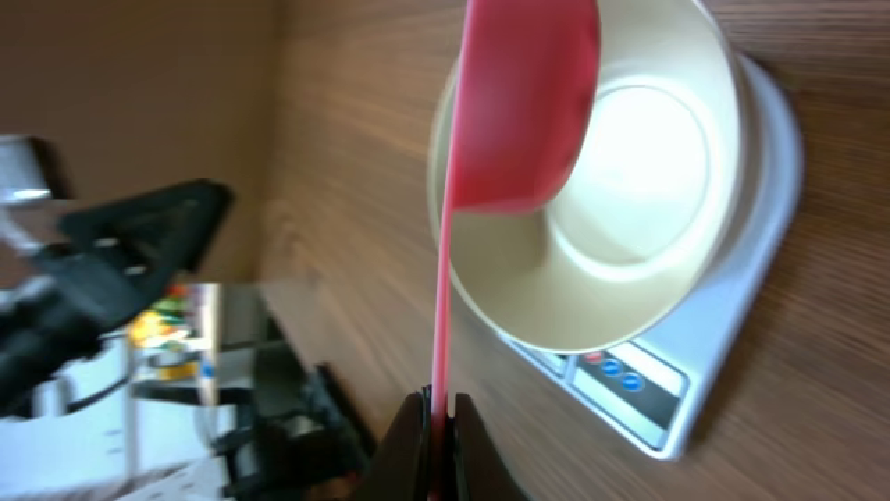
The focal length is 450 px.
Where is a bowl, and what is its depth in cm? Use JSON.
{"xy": [573, 272], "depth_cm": 26.1}
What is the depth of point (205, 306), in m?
2.121
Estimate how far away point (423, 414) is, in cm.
8.1
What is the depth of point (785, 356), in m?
0.215
